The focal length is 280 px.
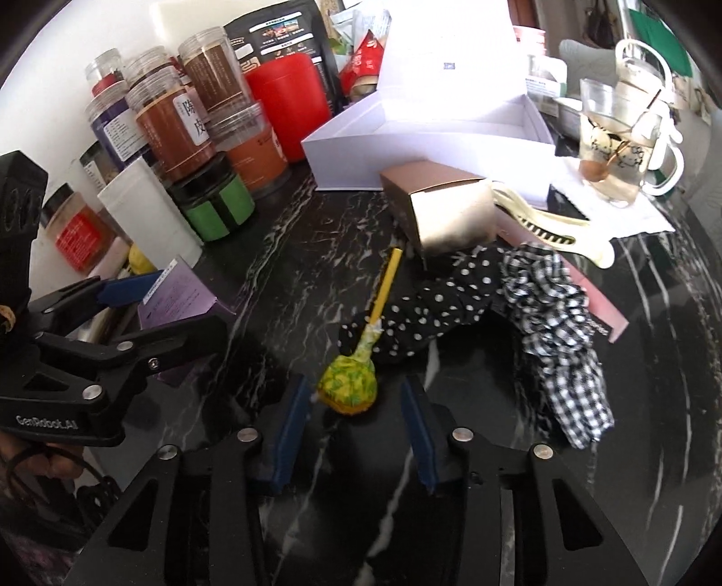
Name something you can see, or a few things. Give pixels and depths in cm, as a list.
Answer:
- polka-dot scrunchie (429, 302): 12.2 cm
- wrapped lollipop (348, 388): 10.6 cm

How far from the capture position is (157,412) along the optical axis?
0.519 feet

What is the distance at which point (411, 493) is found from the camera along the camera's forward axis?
0.10 metres

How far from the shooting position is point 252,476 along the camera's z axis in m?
0.06

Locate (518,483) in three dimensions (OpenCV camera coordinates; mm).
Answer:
(49, 53, 60)

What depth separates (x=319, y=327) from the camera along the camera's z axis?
168 millimetres

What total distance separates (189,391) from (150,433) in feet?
0.17

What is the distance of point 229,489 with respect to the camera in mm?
53

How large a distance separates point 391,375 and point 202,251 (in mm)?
245

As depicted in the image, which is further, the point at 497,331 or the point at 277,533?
the point at 497,331

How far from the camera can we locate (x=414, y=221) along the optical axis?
0.13m

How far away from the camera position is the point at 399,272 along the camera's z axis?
178mm

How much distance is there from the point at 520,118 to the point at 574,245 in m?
0.27

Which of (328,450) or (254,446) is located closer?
(254,446)

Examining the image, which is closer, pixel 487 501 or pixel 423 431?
pixel 487 501

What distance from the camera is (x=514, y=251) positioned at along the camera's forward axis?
0.354 feet

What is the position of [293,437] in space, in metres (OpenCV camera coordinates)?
(-0.021, 0.045, 0.086)

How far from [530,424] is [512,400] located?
0.051 ft
